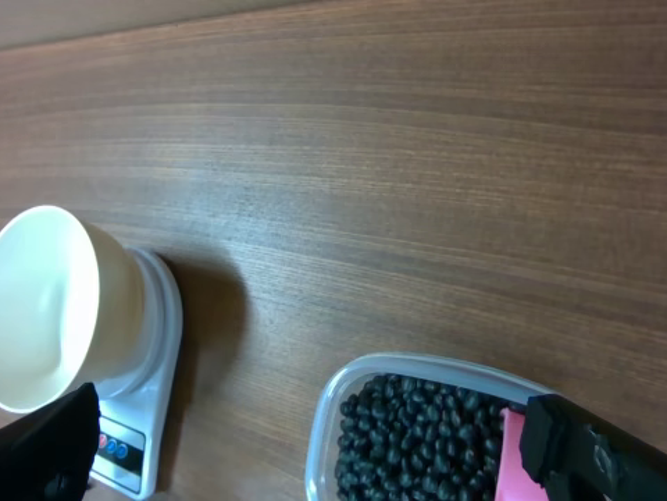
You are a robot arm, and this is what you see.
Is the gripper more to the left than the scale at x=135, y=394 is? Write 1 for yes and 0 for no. 0
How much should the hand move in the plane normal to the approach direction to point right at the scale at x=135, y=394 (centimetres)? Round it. left 16, then down 21
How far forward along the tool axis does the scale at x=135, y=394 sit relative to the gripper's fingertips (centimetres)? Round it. 24
